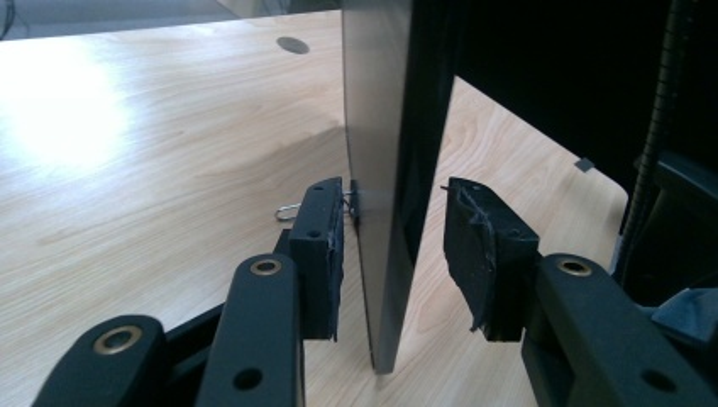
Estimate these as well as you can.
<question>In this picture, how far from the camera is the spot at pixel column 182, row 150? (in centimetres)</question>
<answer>around 33.8cm</answer>
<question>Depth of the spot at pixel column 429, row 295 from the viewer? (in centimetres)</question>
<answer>around 31.8cm</answer>
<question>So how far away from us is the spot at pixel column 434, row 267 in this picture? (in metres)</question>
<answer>around 0.342m</answer>
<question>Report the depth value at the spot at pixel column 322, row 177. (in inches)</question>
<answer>around 14.7in</answer>
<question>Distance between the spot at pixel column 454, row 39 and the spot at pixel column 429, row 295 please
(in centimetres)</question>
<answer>around 27.5cm</answer>
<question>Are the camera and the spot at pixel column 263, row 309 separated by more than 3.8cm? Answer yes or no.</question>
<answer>yes</answer>
